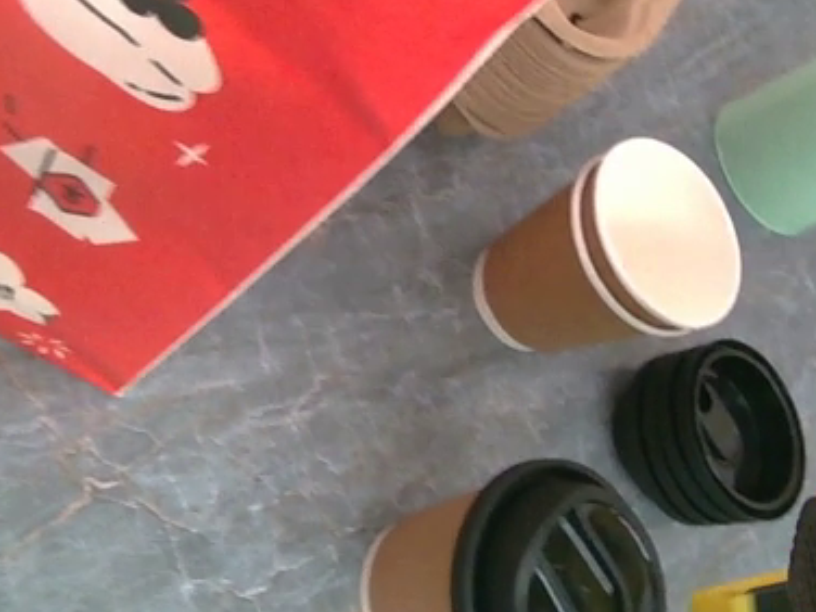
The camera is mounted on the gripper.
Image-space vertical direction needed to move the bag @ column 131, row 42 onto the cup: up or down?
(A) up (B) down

(B) down

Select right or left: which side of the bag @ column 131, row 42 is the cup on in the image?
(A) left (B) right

(B) right

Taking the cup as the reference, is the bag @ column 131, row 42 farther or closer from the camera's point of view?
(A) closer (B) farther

(A) closer

